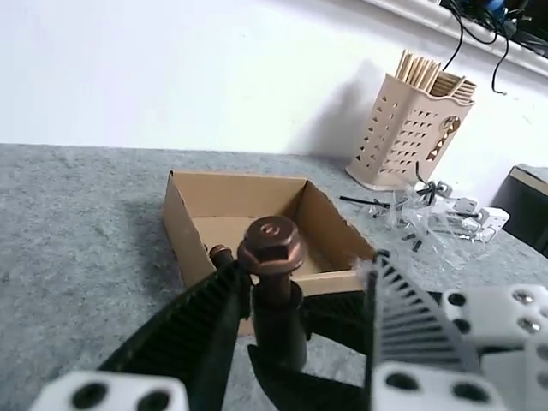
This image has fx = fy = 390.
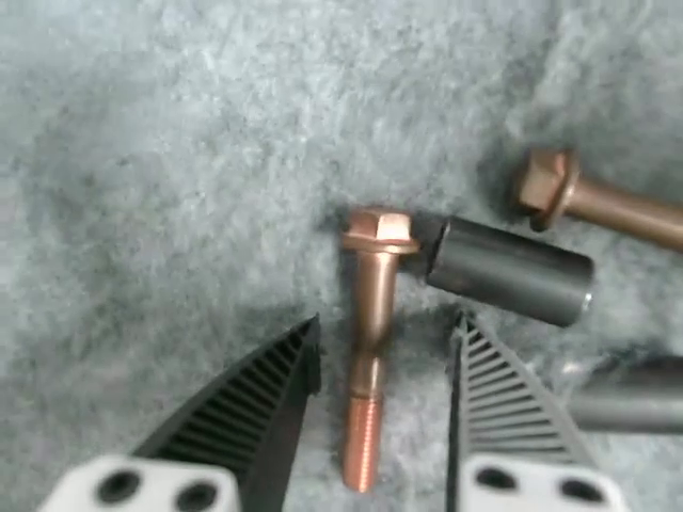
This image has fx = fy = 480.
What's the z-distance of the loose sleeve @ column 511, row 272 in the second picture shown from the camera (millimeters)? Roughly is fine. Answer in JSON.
{"value_mm": 111}

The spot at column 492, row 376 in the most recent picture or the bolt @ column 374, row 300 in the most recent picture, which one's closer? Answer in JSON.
{"value": "spot at column 492, row 376 in the most recent picture"}

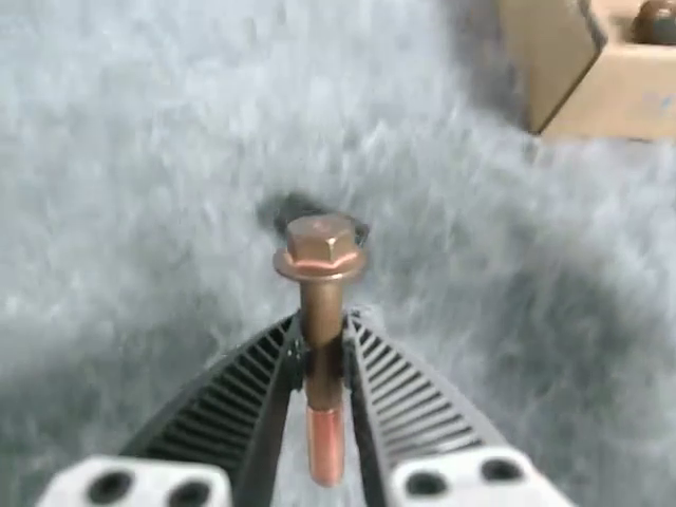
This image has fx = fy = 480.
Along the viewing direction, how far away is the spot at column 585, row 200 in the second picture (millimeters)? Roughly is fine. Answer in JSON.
{"value_mm": 111}

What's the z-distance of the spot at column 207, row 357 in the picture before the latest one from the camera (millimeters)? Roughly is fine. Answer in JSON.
{"value_mm": 140}

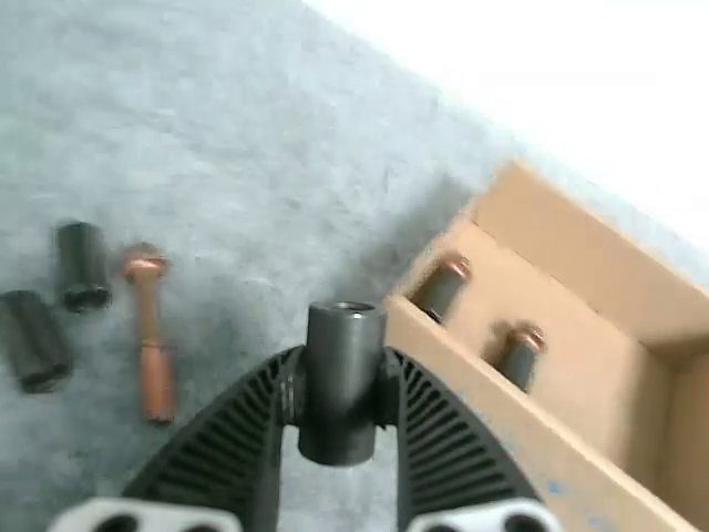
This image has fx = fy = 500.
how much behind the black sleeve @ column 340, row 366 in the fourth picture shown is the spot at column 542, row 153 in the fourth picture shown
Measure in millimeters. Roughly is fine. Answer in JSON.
{"value_mm": 310}

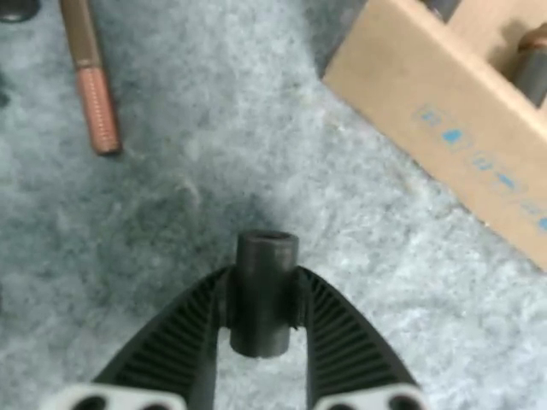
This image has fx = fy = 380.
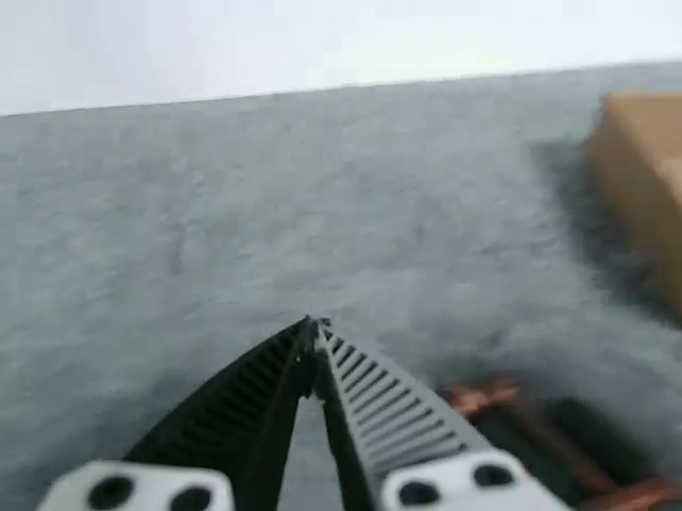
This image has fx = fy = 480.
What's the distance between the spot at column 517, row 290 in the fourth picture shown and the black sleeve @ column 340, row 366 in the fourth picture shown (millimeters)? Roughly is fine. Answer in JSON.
{"value_mm": 205}

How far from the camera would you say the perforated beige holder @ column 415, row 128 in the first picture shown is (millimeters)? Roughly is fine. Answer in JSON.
{"value_mm": 557}

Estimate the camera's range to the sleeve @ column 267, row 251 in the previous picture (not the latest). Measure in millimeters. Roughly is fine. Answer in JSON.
{"value_mm": 106}

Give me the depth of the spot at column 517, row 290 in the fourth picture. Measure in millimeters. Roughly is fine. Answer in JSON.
{"value_mm": 291}

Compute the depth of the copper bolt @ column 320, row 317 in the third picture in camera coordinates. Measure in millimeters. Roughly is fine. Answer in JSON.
{"value_mm": 114}

